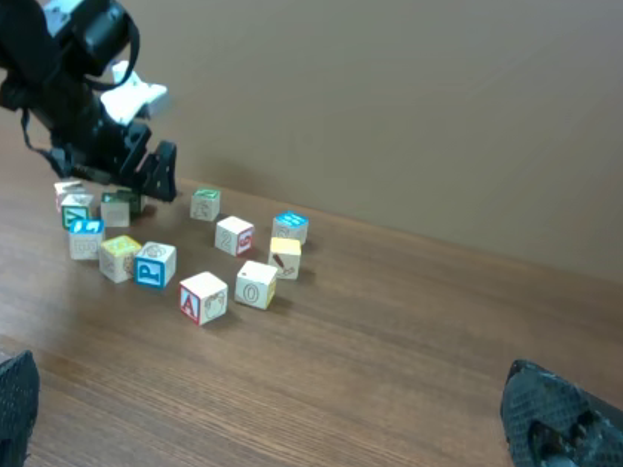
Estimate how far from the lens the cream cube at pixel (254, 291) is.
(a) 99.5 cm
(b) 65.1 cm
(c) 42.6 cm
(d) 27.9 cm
c
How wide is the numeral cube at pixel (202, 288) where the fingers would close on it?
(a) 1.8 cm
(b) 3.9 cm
b
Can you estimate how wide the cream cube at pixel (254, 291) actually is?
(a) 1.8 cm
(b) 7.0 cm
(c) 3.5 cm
c
